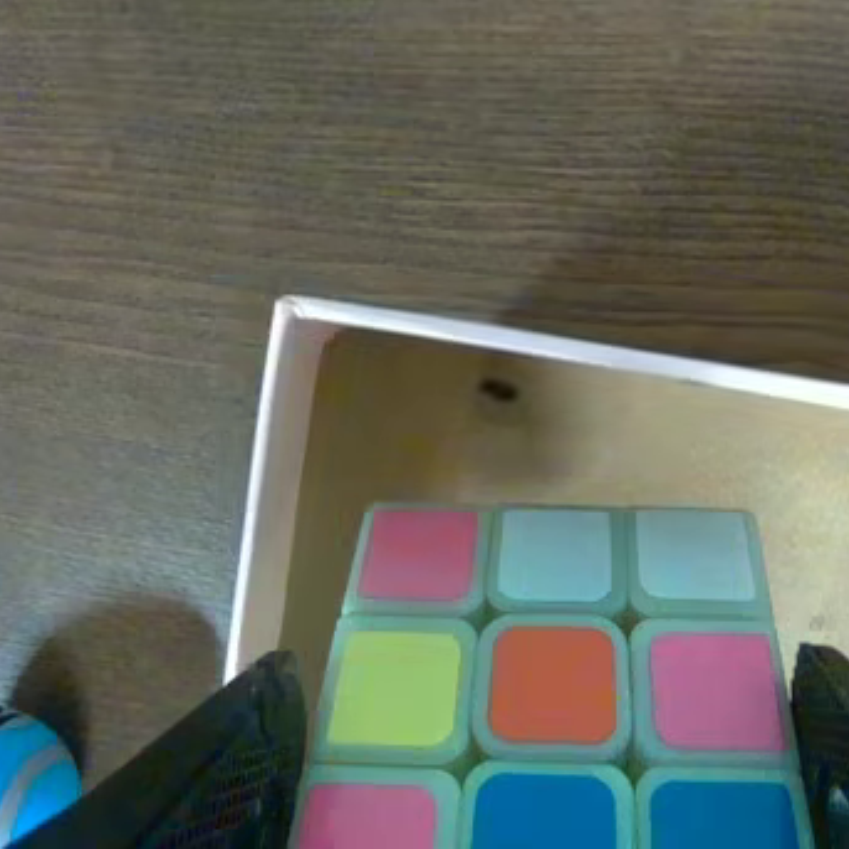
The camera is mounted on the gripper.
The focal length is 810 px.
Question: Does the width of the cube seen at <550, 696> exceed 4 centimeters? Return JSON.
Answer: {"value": false}

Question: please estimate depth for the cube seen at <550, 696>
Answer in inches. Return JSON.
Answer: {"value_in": 3}

